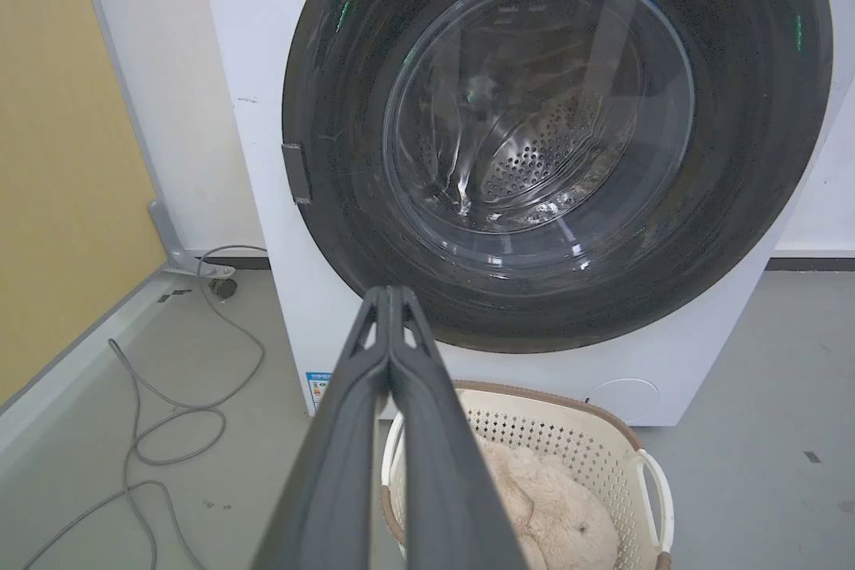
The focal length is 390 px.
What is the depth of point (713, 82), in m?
0.325
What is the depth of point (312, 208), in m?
0.412
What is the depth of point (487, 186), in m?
0.469
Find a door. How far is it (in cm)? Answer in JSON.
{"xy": [757, 159], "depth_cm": 33.6}
